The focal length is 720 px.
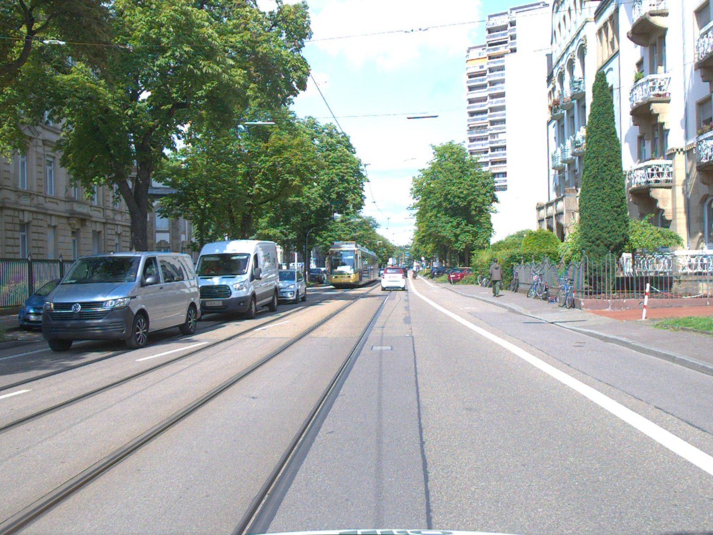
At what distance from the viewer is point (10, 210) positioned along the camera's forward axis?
3704cm

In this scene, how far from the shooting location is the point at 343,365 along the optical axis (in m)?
11.2

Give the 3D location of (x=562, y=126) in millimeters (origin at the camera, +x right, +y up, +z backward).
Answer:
(14829, 9661, -51649)

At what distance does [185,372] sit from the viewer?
1091cm

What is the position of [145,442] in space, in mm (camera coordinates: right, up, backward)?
(-1895, -1505, -6493)

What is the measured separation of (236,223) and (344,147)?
3520 cm

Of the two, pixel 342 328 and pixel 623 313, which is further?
pixel 623 313

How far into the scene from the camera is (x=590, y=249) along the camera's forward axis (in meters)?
24.0

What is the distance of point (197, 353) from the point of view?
43.6 feet

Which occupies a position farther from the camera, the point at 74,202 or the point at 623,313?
the point at 74,202

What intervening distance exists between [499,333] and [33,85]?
15.2 m

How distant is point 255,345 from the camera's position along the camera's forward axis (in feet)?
47.1

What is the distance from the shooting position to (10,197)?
37.0 metres

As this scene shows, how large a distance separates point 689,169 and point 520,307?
10792mm

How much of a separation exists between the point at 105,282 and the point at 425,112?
2742cm

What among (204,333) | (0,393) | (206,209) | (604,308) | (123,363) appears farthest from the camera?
(206,209)

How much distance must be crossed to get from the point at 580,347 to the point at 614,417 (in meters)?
6.24

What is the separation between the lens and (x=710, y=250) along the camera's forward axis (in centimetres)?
2549

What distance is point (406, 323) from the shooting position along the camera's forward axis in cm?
1950

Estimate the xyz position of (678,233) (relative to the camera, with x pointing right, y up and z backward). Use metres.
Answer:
(11.15, 1.11, -24.89)

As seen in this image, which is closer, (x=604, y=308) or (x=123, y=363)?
(x=123, y=363)

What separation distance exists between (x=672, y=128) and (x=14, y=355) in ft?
87.0

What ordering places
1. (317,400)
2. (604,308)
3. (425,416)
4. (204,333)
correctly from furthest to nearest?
(604,308), (204,333), (317,400), (425,416)
